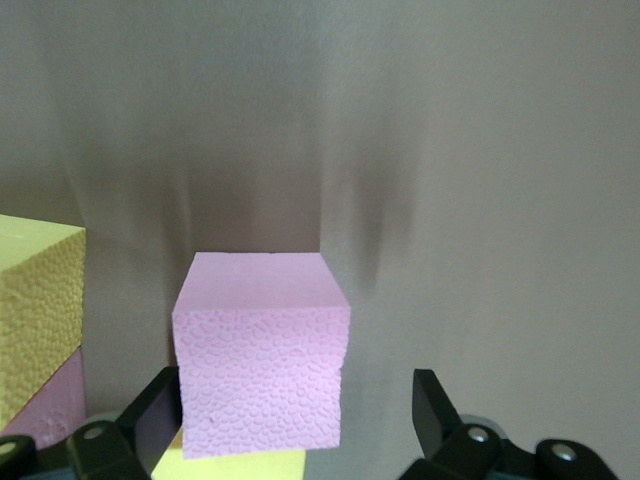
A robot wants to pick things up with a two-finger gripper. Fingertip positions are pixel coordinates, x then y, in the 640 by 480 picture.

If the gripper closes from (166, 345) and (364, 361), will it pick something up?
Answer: Yes

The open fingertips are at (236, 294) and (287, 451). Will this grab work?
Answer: No

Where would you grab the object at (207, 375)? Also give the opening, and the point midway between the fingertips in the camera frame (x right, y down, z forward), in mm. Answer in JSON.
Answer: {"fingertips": [[159, 335], [370, 318]], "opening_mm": 83, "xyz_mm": [-22, 33, 154]}

